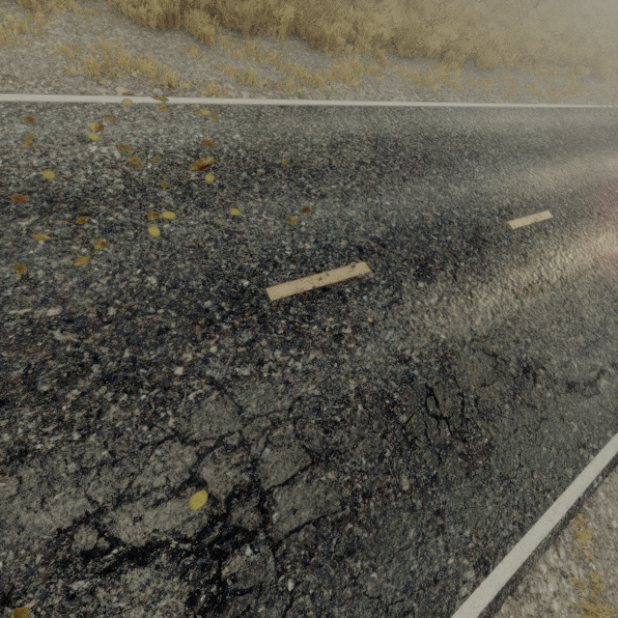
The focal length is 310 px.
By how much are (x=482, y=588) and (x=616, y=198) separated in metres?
9.54

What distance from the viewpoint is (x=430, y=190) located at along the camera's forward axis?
5539mm

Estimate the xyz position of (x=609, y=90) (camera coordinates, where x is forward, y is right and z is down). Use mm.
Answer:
(13453, 13096, -9522)

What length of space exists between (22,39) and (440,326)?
740 centimetres

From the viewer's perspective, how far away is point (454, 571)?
3.01 metres

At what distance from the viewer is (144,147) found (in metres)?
4.10

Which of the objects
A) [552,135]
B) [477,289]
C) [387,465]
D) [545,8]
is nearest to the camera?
[387,465]

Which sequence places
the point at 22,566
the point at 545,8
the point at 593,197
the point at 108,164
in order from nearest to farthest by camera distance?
1. the point at 22,566
2. the point at 108,164
3. the point at 593,197
4. the point at 545,8

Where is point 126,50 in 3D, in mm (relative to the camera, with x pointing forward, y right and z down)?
(5164, -3058, -4317)

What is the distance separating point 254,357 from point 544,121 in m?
11.0

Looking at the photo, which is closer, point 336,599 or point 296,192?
point 336,599

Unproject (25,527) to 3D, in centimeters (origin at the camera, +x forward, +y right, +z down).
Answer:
(220, -202, 156)

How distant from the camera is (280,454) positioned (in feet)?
9.59

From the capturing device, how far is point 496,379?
4.14 metres

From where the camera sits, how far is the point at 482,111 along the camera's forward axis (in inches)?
314

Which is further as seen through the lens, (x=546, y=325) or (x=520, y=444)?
(x=546, y=325)

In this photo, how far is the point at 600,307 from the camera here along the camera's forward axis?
5.59m

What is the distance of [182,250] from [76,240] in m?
1.03

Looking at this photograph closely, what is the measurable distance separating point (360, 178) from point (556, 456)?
481 cm

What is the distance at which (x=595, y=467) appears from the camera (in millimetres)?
4094

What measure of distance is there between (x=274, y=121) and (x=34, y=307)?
4.40 meters

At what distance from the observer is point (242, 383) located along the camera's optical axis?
3.09 meters

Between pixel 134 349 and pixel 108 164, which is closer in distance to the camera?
pixel 134 349
